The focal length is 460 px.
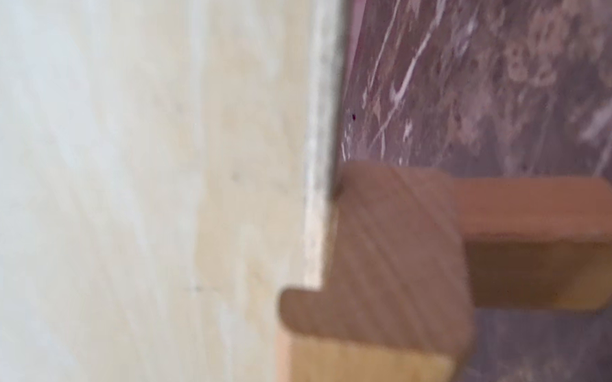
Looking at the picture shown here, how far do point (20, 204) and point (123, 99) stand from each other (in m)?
0.027

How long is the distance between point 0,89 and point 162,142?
19 mm

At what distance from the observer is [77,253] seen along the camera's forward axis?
0.073 meters

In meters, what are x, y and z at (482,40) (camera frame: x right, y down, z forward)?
(0.056, -0.045, 0.143)

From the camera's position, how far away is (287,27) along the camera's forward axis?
4.7 cm

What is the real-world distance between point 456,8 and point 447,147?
0.151ft

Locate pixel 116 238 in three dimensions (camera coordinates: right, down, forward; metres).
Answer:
(-0.027, 0.006, 0.069)

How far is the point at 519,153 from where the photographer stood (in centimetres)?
12.2

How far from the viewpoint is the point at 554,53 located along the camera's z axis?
107 mm

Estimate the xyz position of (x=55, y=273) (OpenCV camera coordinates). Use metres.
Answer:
(-0.041, 0.013, 0.078)

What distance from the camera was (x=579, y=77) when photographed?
0.326ft

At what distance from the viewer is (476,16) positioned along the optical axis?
14.7 cm

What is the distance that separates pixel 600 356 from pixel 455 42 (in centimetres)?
10.8

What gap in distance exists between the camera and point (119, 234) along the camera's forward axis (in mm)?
68

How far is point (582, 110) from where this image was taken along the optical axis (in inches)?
3.85

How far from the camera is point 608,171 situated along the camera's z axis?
9.0 centimetres
